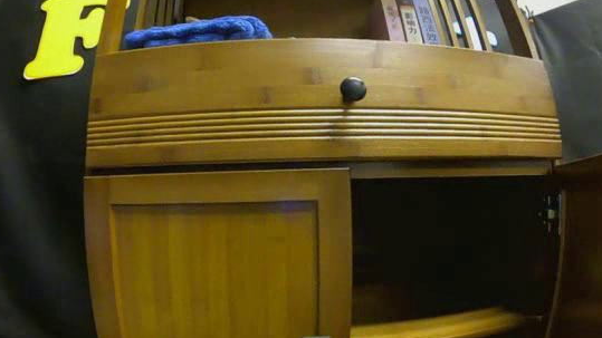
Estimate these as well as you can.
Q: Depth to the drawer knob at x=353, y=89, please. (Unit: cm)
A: It's about 33.1 cm away.
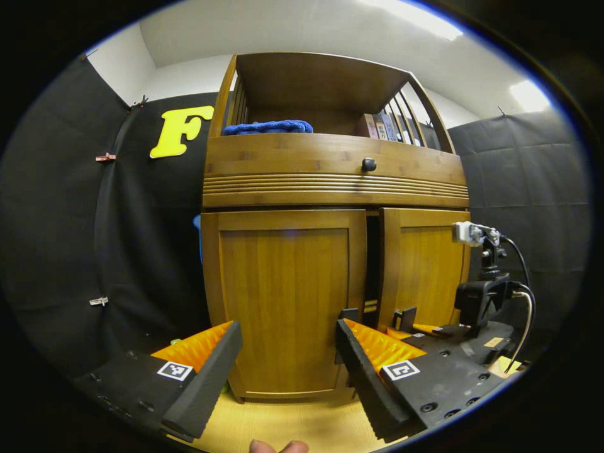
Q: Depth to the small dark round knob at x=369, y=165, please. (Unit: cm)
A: It's about 30.9 cm away.
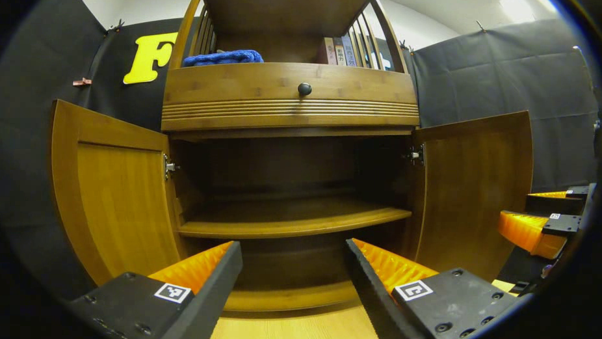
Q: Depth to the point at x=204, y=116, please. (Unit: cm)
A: It's about 13.6 cm away.
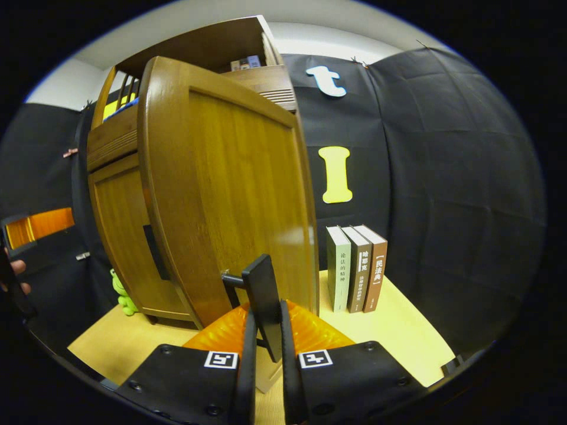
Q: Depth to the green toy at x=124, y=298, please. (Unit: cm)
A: It's about 47.4 cm away.
